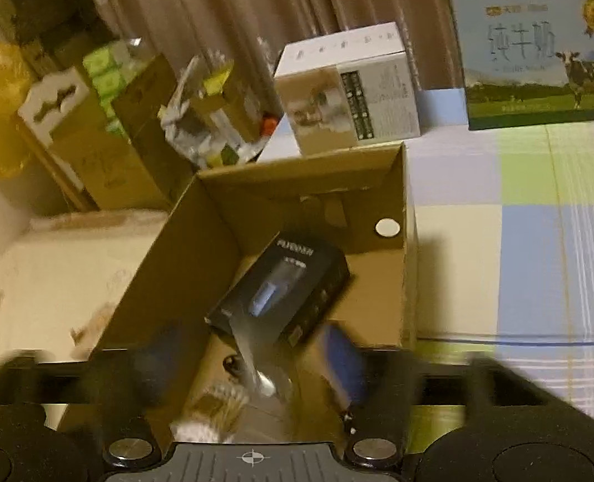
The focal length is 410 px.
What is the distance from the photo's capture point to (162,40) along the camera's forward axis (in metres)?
1.568

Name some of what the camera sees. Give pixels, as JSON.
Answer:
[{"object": "crinkled silver foil pouch", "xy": [259, 365]}]

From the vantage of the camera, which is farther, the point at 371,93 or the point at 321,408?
the point at 371,93

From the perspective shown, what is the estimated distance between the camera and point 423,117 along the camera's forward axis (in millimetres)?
593

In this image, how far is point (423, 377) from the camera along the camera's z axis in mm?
85

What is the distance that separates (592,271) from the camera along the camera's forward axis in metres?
0.331

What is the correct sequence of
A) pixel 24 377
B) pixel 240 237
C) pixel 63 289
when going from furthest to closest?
pixel 63 289
pixel 240 237
pixel 24 377

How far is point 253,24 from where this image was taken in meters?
1.437

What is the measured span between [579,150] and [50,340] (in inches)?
45.77

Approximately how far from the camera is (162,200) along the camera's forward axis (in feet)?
3.871

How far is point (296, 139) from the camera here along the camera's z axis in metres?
0.590

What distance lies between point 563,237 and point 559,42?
0.252 m

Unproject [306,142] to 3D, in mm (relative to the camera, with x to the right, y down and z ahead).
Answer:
(15, -142, 592)

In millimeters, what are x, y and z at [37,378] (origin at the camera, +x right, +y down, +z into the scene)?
(-55, 31, 74)

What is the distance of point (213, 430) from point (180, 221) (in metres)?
0.196

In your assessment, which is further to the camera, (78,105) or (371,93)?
(78,105)

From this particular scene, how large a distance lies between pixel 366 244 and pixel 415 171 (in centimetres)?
14.8

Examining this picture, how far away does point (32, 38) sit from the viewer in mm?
1262
